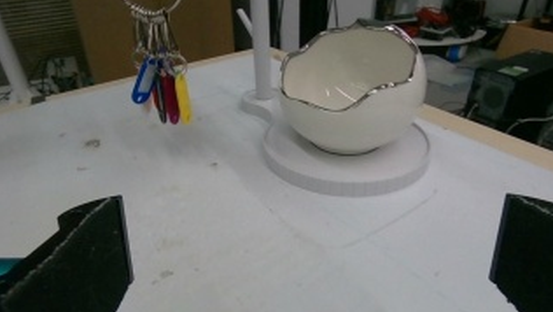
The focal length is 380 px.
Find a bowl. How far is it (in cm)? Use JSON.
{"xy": [352, 81], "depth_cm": 39.7}
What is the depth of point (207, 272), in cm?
26.7
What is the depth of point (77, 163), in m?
0.400
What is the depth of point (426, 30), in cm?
282.7
